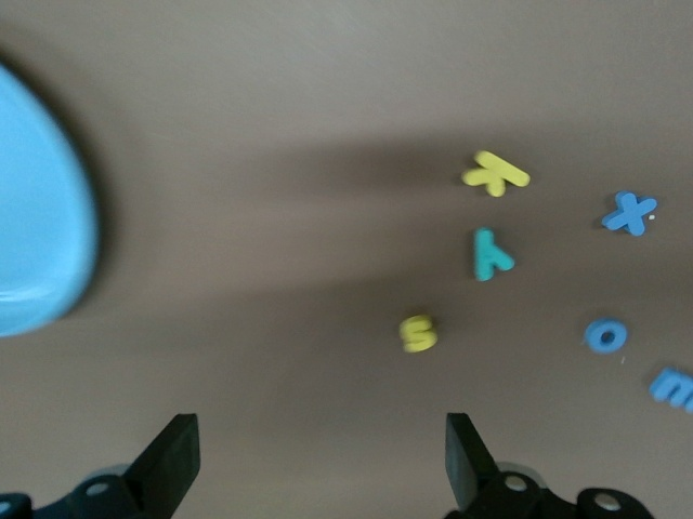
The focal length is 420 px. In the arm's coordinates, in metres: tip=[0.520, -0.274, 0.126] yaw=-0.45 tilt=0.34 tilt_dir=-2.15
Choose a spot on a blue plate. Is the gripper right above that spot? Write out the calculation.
Blue plate: pixel (49, 226)
Where the gripper would land: (342, 275)
Gap right in the picture: about -0.188 m
Gap up in the picture: about 0.039 m
Picture right, in the arm's axes = (cos(yaw), sin(yaw)) = (cos(-0.45), sin(-0.45)) = (0.900, -0.435)
Picture up, in the arm's axes = (-sin(yaw), cos(yaw)) = (0.435, 0.900)
Move = gap right * picture right + gap up * picture up = -0.188 * (0.900, -0.435) + 0.039 * (0.435, 0.900) = (-0.152, 0.117) m
Goal = tip + move = (0.520, -0.274) + (-0.152, 0.117) = (0.368, -0.157) m
Distance to move = sqrt((-0.152)^2 + 0.117^2) = 0.192 m
Lined up (within 0.02 m)? 0.192 >= 0.02, so no
